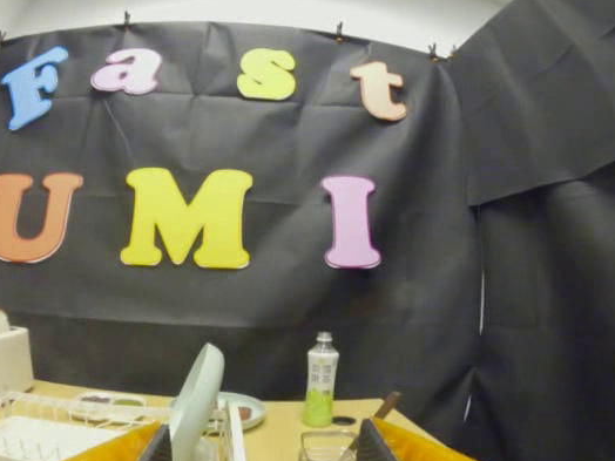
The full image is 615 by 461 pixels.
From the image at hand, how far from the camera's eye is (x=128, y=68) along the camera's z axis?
1.035 meters

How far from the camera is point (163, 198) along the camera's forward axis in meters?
0.993

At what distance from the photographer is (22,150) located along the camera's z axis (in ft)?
2.921

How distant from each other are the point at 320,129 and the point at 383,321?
707 millimetres

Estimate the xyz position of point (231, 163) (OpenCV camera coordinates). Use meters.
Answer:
(-0.215, -0.227, 1.075)

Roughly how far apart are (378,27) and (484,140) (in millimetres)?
729

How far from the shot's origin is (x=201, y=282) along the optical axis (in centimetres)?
96.6

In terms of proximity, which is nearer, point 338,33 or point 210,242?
point 210,242

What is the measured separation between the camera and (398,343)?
1.052 metres

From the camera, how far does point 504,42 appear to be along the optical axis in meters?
0.996

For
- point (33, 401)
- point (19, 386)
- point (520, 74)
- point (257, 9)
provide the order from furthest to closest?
1. point (257, 9)
2. point (520, 74)
3. point (19, 386)
4. point (33, 401)

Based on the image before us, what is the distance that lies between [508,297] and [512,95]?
71.5cm

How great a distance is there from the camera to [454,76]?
51.50 inches

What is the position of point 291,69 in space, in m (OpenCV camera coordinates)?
(-0.039, -0.648, 1.211)

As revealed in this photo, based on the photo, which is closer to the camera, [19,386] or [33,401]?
[33,401]

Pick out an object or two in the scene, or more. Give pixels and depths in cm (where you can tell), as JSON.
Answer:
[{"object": "small bottle", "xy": [320, 381], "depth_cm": 67.0}, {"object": "pale green plate", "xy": [195, 408]}, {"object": "flat dish", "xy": [247, 409]}, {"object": "white dish rack", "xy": [39, 438], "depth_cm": 37.8}]

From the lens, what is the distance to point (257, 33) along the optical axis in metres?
1.211

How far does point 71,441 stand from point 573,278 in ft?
3.639
